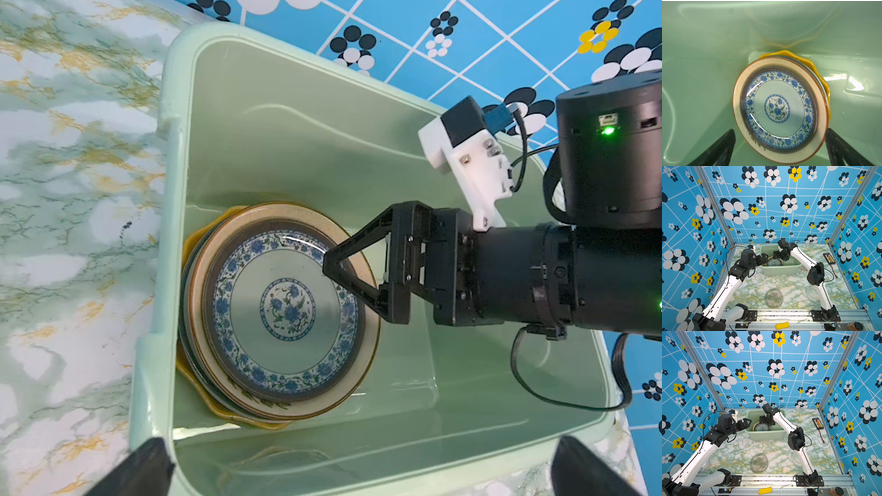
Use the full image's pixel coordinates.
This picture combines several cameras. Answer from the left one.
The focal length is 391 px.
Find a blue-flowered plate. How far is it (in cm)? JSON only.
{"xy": [284, 310], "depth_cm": 35.3}
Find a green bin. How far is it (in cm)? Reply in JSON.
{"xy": [164, 332], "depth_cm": 16.1}
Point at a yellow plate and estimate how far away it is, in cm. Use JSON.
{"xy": [211, 404], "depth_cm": 30.7}
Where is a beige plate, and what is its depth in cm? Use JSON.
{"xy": [201, 276], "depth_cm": 30.9}
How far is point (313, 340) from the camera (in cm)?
35.9
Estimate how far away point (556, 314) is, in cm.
21.8
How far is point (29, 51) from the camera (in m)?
0.351
